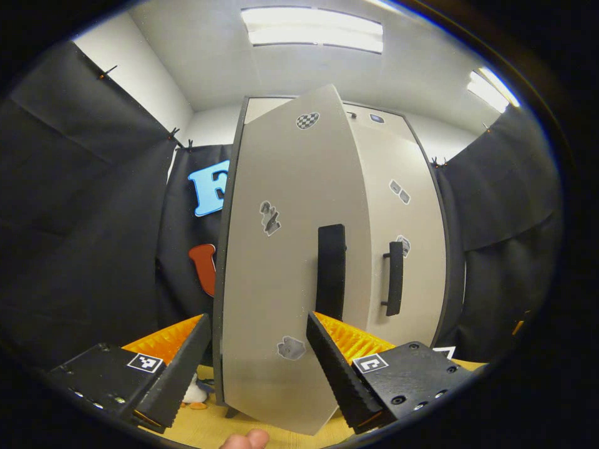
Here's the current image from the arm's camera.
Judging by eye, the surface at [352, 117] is 49.1 cm from the camera.
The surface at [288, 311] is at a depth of 27.9 cm.
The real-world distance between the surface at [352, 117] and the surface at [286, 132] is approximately 27.0 cm.
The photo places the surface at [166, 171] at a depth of 94.5 cm.
